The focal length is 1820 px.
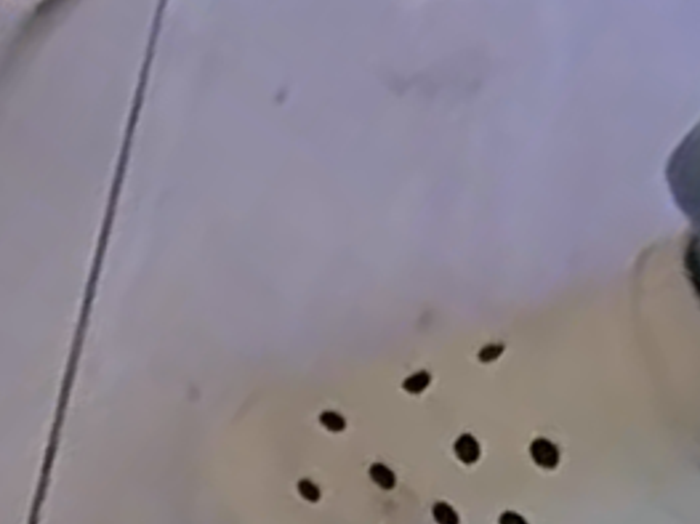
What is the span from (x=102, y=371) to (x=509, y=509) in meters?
0.142

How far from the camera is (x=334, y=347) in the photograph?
0.578 m

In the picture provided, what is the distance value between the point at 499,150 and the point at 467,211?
0.080 feet

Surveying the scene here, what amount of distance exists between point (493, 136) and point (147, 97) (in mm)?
115

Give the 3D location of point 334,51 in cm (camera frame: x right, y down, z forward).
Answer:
(-0.6, -7.1, 62.6)

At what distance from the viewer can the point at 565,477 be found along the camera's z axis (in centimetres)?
50.3

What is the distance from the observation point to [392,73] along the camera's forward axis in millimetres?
622

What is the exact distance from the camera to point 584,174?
598mm

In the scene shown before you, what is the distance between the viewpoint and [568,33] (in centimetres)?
62.5

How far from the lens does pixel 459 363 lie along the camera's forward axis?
0.523 metres

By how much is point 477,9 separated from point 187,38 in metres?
0.099

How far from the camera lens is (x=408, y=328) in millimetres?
578

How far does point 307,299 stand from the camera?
1.924 feet

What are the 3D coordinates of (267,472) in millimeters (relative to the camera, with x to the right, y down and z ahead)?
(-23, 58, 505)

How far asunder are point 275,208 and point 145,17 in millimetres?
84

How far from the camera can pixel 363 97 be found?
2.030 feet

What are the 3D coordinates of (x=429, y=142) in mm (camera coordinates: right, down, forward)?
(26, -39, 611)

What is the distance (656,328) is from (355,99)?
0.523 feet
